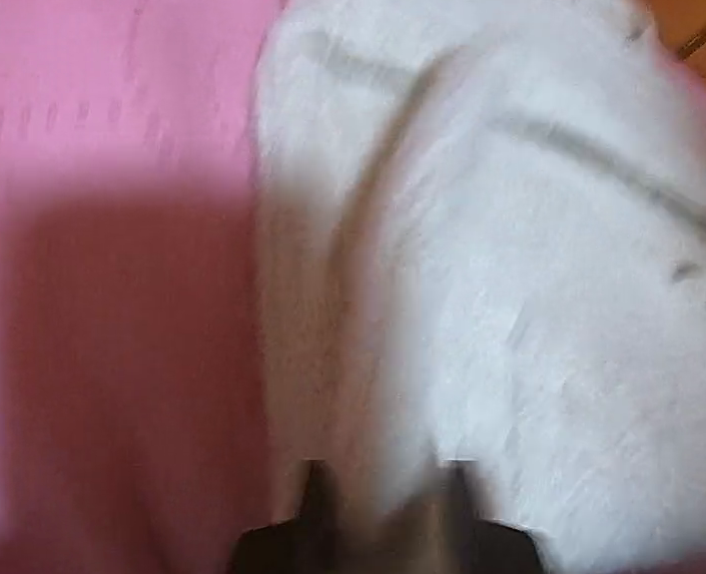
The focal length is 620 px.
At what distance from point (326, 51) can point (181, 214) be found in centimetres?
8.7

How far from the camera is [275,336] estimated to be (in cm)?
15.2

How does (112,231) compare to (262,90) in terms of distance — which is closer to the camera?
(112,231)

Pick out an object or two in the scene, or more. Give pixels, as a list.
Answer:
- white knit garment (541, 262)

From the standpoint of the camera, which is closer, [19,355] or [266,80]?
[19,355]

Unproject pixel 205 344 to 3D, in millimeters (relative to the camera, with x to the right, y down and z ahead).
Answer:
(-35, 13, 145)

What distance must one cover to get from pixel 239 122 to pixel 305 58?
0.128 feet

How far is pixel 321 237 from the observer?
0.559ft

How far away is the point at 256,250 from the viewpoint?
0.163 metres

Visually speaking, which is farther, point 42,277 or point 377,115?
point 377,115

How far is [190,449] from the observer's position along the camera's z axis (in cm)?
13.2

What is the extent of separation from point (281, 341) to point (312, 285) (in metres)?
0.019

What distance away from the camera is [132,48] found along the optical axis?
6.92 inches

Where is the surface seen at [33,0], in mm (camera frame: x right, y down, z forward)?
(-102, -93, 163)

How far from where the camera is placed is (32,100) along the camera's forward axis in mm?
150

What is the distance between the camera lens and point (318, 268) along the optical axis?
0.165 meters

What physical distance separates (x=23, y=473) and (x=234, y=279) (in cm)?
7.2

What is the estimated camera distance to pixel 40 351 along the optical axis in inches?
4.90
